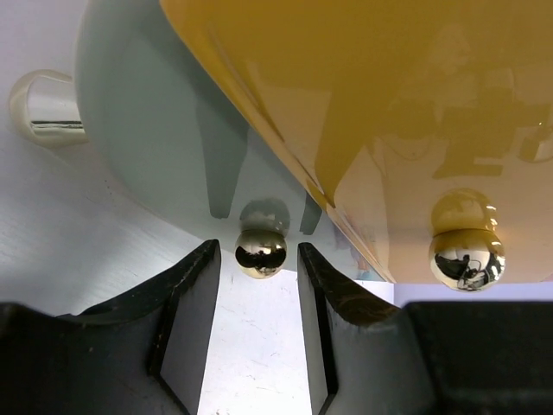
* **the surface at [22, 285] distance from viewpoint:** 116 millimetres
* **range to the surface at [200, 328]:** 122 millimetres
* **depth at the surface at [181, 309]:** 95 millimetres
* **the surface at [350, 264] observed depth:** 179 millimetres
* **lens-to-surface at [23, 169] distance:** 119 millimetres
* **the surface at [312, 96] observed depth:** 65 millimetres
